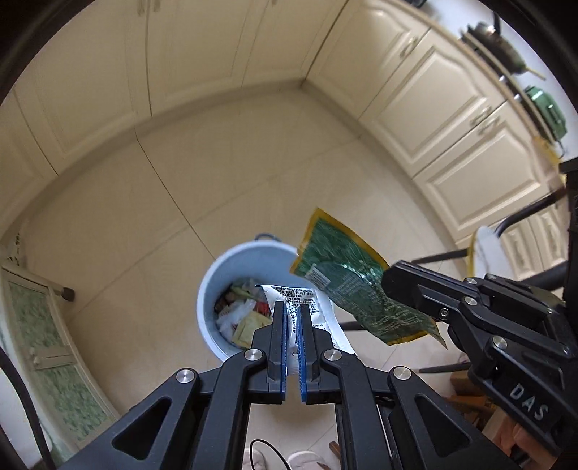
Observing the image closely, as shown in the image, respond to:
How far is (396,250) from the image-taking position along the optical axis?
931 millimetres

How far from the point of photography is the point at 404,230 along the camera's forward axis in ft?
3.251

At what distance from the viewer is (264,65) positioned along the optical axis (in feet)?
2.510

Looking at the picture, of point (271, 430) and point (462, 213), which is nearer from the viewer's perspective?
point (271, 430)

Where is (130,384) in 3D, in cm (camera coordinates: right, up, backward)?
(-48.9, -40.1, -47.5)

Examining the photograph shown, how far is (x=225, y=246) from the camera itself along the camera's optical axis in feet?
2.326

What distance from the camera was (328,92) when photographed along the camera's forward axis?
3.521ft

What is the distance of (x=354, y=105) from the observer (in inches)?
40.68

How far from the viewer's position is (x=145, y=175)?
26.64 inches

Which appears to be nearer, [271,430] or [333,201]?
[271,430]

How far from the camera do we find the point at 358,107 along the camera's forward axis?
102.6 cm

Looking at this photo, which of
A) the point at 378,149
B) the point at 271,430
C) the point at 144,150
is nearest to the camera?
the point at 271,430

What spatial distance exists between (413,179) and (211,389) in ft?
4.265

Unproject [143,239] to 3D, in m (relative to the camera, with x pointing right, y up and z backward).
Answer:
(-0.476, 0.040, -0.624)

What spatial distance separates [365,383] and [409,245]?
1.059 m

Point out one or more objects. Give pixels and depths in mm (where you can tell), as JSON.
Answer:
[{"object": "blue bin", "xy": [249, 260]}, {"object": "green bag", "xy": [346, 289]}, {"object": "white wrapper", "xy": [303, 294], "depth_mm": 152}, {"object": "cabinets", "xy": [426, 107], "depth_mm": 759}, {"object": "floor", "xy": [151, 202], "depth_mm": 664}, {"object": "chair", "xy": [487, 249]}]

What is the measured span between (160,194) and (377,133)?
1089 millimetres

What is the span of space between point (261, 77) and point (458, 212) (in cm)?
120.4
